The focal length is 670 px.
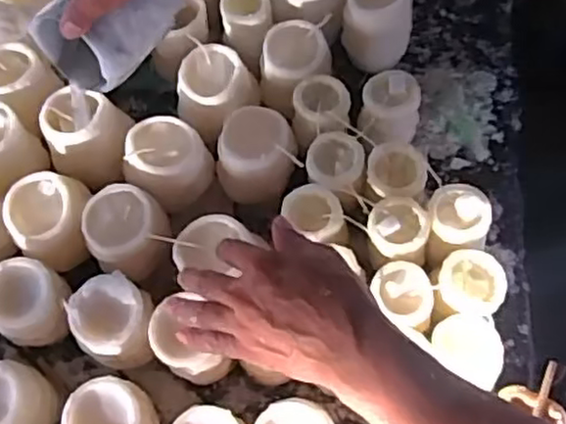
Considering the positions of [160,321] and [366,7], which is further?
[366,7]

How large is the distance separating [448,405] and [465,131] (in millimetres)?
357

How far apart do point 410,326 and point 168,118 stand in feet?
0.898

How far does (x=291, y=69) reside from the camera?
0.624m

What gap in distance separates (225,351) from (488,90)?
410 millimetres

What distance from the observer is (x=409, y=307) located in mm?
545

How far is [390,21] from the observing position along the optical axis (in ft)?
2.109

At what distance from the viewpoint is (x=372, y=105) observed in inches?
23.73

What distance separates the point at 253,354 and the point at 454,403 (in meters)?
0.142

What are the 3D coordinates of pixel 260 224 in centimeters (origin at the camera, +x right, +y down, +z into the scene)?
(-2.3, 1.2, 68.7)

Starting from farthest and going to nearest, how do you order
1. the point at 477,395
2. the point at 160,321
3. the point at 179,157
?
the point at 179,157
the point at 160,321
the point at 477,395

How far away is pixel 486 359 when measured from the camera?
53.7 centimetres

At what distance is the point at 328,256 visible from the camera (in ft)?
1.577

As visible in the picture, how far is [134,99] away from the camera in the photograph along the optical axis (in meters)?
0.723

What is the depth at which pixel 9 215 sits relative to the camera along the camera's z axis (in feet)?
1.867

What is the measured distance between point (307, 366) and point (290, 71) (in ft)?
0.954

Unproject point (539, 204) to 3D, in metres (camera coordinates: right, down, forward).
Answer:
(0.421, -0.016, 1.131)

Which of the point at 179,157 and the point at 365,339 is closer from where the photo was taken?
the point at 365,339

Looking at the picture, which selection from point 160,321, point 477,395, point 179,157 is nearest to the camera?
point 477,395

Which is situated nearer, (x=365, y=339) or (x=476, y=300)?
(x=365, y=339)

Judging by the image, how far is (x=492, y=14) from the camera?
748mm

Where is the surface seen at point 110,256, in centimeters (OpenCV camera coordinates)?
(-14.7, 3.7, 57.0)

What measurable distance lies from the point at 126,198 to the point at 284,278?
198 mm
